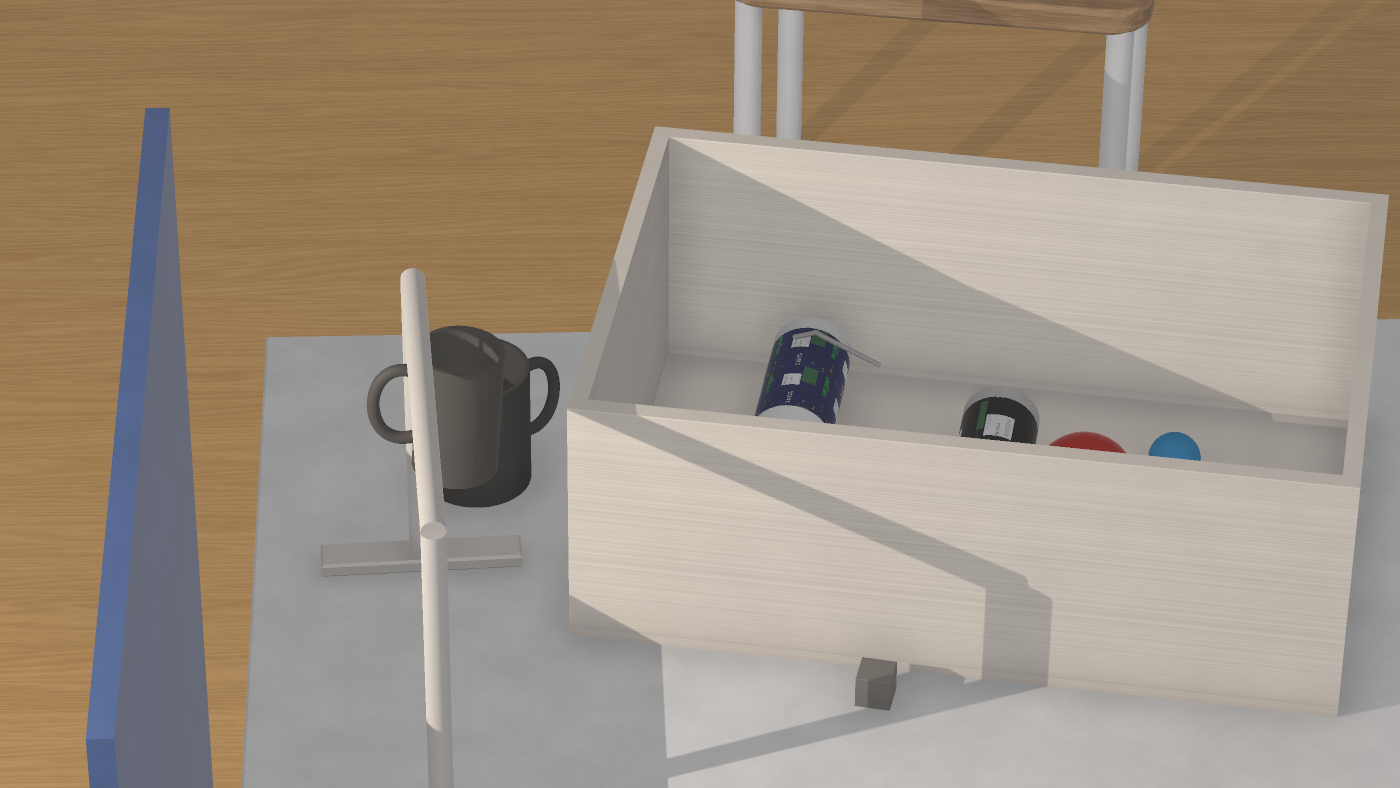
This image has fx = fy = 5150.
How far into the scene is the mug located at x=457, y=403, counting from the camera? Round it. 13 feet
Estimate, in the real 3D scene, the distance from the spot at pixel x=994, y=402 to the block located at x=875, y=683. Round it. 1 foot
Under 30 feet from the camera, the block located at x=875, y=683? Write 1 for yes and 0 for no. 1
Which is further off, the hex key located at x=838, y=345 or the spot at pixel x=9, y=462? the spot at pixel x=9, y=462
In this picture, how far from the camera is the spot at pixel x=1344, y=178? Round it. 19 feet
